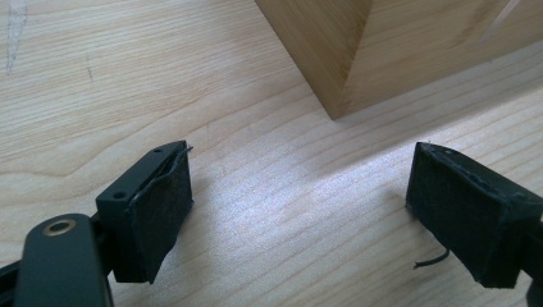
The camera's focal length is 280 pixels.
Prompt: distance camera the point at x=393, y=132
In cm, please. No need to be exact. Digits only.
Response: 11

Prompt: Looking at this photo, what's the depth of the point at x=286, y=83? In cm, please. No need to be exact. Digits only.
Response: 12

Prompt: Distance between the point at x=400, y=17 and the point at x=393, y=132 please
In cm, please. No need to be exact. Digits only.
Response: 5

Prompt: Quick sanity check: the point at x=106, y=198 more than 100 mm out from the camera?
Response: no

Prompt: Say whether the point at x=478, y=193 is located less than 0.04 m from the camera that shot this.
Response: no

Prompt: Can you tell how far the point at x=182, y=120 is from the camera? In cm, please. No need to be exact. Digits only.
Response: 12

